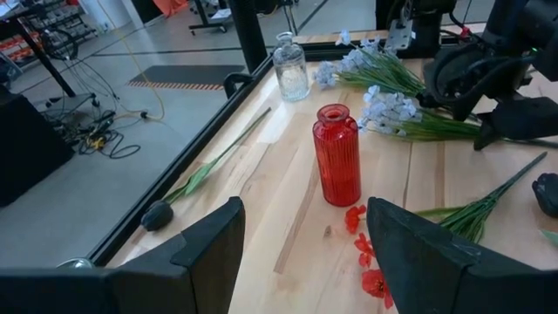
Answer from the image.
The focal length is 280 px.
the red vase near (336,129) observed depth: 0.30 m.
the bloom near (375,287) fingertip range: 0.19 m.
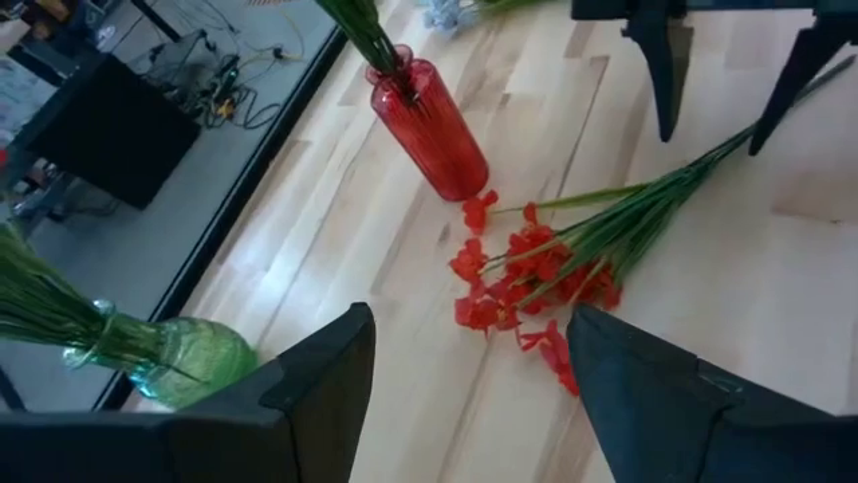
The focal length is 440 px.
the red vase near (416,108) observed depth: 0.30 m.
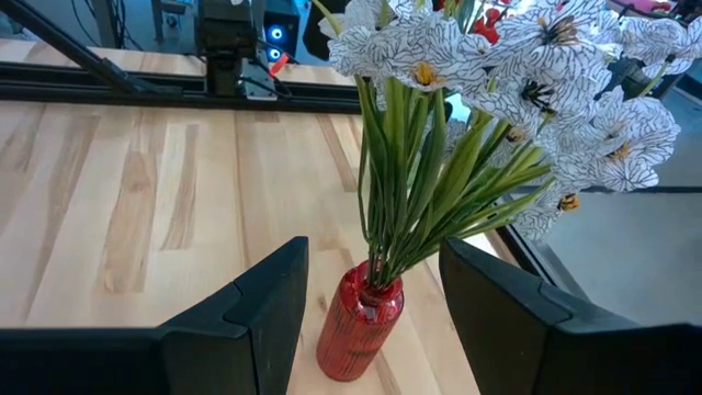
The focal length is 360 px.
the red vase near (364,312) observed depth: 0.25 m.
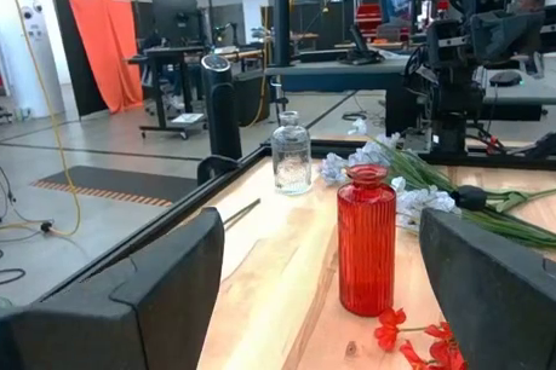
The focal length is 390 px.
the bloom near (390,317) observed depth: 0.33 m.
